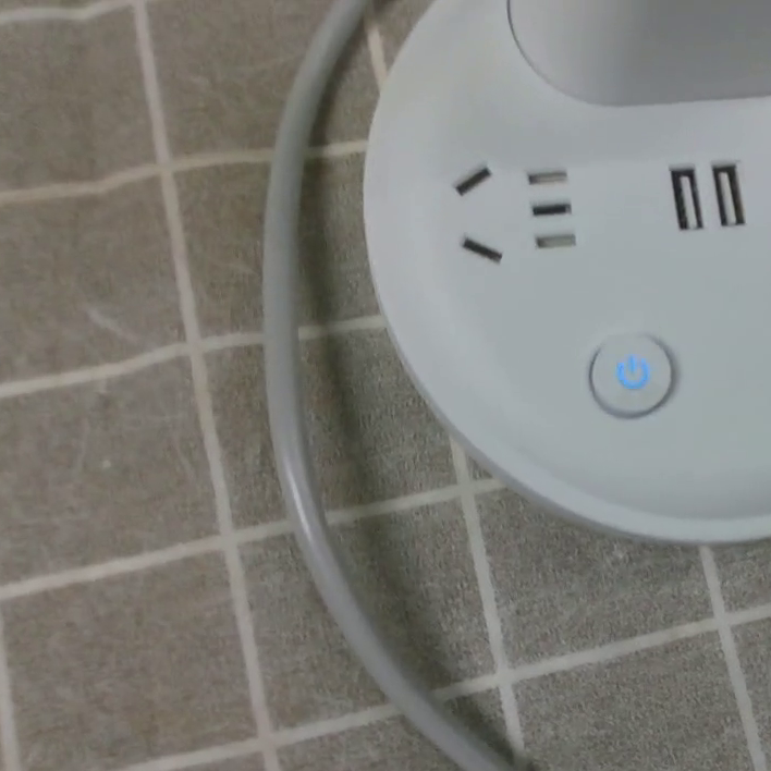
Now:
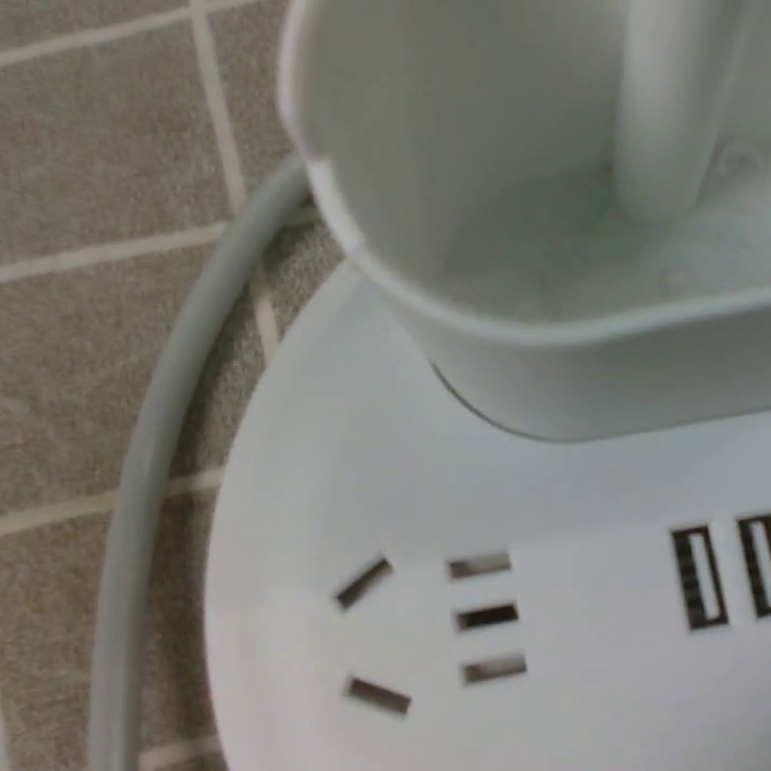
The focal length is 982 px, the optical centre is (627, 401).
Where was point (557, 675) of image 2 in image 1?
[595, 248]
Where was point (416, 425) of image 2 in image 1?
[509, 85]
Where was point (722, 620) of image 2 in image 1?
[699, 226]
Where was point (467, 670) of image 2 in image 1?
[538, 240]
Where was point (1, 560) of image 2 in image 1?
[189, 185]
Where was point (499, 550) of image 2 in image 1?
[560, 169]
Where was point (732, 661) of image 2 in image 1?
[705, 252]
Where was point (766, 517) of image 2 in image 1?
[730, 167]
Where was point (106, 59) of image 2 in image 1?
out of view
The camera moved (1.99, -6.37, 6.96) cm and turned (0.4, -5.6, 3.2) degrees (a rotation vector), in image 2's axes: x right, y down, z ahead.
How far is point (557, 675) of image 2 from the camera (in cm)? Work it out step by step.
In image 1: (595, 248)
Lens distortion: small
Without the rotation = (595, 248) rotated by (-0.4, 5.6, -3.2) degrees = (683, 254)
Disparity in y = 254 − 675 = -421 px
Pixels from centre = 254 − 401 = -147 px
Depth = (focal length × move down − pixels from centre × move ahead) ÷ disparity = (982 × (-6.37) − (-147) × 6.96) ÷ (-421) = (-6255.34 − (-1023.12)) ÷ (-421) = -5232.22 ÷ (-421) = 12.4 cm
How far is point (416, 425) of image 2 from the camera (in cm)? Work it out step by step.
In image 1: (509, 85)
Lens distortion: small
Without the rotation = (509, 85) rotated by (-0.4, 5.6, -3.2) degrees = (589, 99)
Disparity in y = 99 − 425 = -326 px
Pixels from centre = 99 − 401 = -302 px
Depth = (focal length × move down − pixels from centre × move ahead) ÷ disparity = (982 × (-6.37) − (-302) × 6.96) ÷ (-326) = (-6255.34 − (-2101.92)) ÷ (-326) = -4153.42 ÷ (-326) = 12.7 cm
